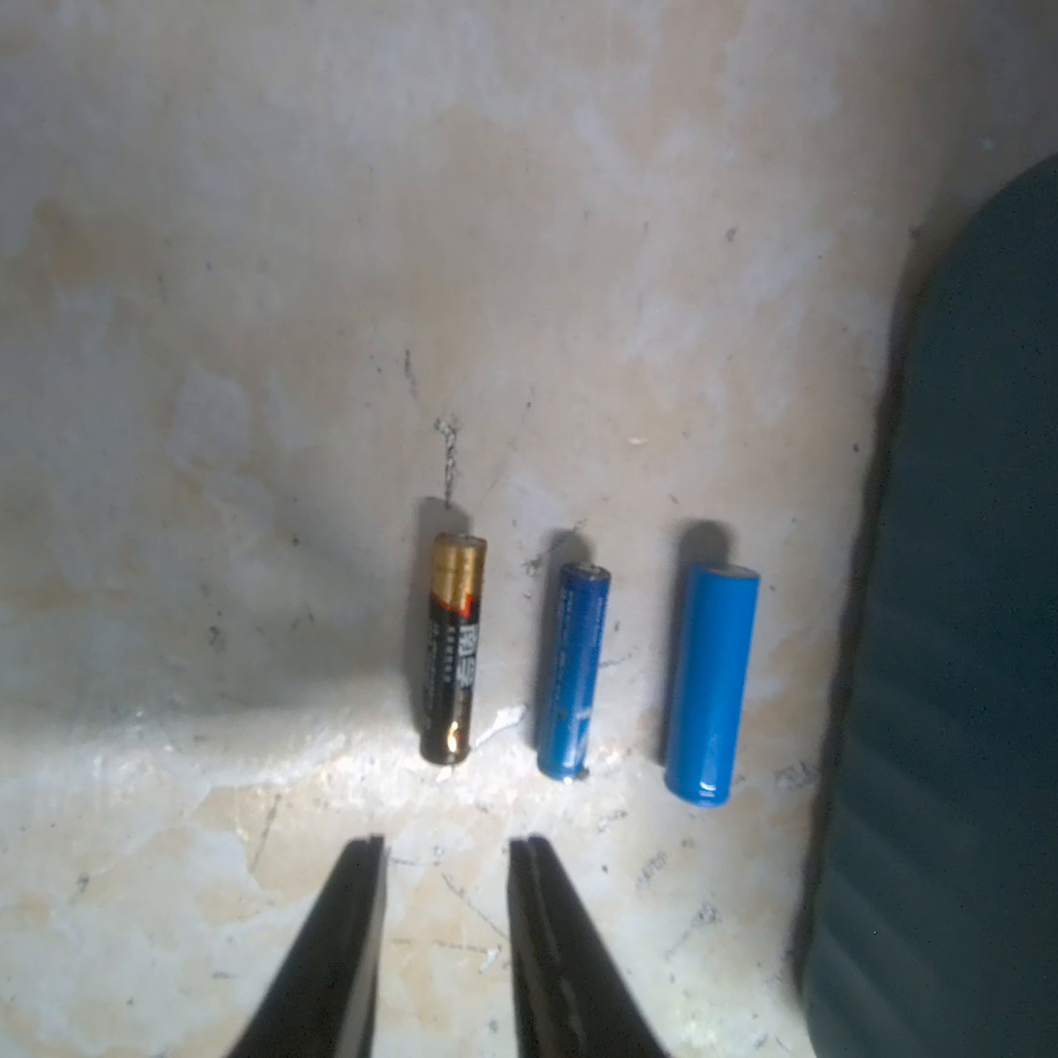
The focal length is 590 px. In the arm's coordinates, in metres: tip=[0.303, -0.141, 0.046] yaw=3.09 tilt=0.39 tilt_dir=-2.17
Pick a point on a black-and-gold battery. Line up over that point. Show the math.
Black-and-gold battery: at (453, 651)
Going straight down, the gripper lands at: (433, 759)
Gap right in the image ≈ 0.003 m
Gap up in the image ≈ 0.025 m
Image right, in the arm's axes = (cos(yaw), sin(yaw)) = (cos(3.09), sin(3.09)) = (-0.999, 0.052)
Image up, in the arm's axes = (-sin(yaw), cos(yaw)) = (-0.052, -0.999)
Move = gap right × image right + gap up × image up = 0.003 × (-0.999, 0.052) + 0.025 × (-0.052, -0.999) = (-0.004, -0.025) m
Goal = tip + move = (0.303, -0.141) + (-0.004, -0.025) = (0.299, -0.166) m
Length of the move = √((-0.004)² + (-0.025)²) = 0.025 m
Lined up to begin with (within 0.02 m)? 0.025 ≥ 0.02, so no
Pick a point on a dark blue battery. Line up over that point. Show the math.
Dark blue battery: at (572, 674)
Going straight down, the gripper lands at: (433, 759)
Gap right in the image ≈ 0.027 m
Gap up in the image ≈ 0.018 m
Image right, in the arm's axes = (cos(yaw), sin(yaw)) = (cos(3.09), sin(3.09)) = (-0.999, 0.052)
Image up, in the arm's axes = (-sin(yaw), cos(yaw)) = (-0.052, -0.999)
Move = gap right × image right + gap up × image up = 0.027 × (-0.999, 0.052) + 0.018 × (-0.052, -0.999) = (-0.028, -0.017) m
Goal = tip + move = (0.303, -0.141) + (-0.028, -0.017) = (0.275, -0.158) m
Length of the move = √((-0.028)² + (-0.017)²) = 0.033 m
Lined up to begin with (within 0.02 m)? 0.033 ≥ 0.02, so no
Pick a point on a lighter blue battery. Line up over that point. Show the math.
Lighter blue battery: at (711, 681)
Going straight down, the gripper lands at: (433, 759)
Gap right in the image ≈ 0.057 m
Gap up in the image ≈ 0.016 m
Image right, in the arm's axes = (cos(yaw), sin(yaw)) = (cos(3.09), sin(3.09)) = (-0.999, 0.052)
Image up, in the arm's axes = (-sin(yaw), cos(yaw)) = (-0.052, -0.999)
Move = gap right × image right + gap up × image up = 0.057 × (-0.999, 0.052) + 0.016 × (-0.052, -0.999) = (-0.058, -0.013) m
Goal = tip + move = (0.303, -0.141) + (-0.058, -0.013) = (0.245, -0.154) m
Length of the move = √((-0.058)² + (-0.013)²) = 0.059 m
Lined up to begin with (within 0.02 m)? 0.059 ≥ 0.02, so no
